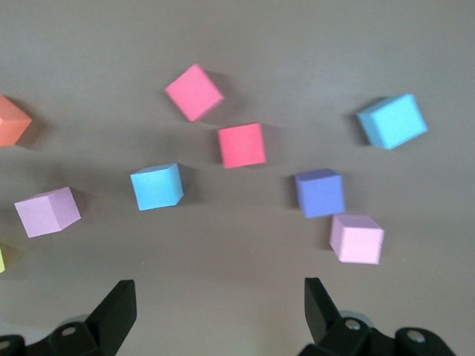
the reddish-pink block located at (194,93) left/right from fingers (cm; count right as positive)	-5.2
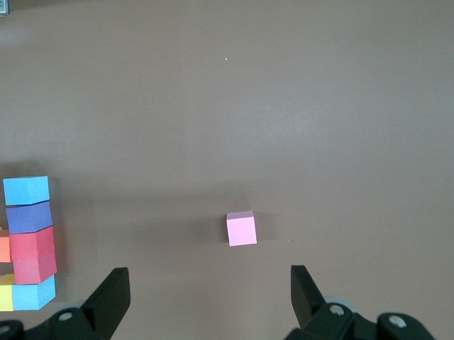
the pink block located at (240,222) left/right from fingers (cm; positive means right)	4.0
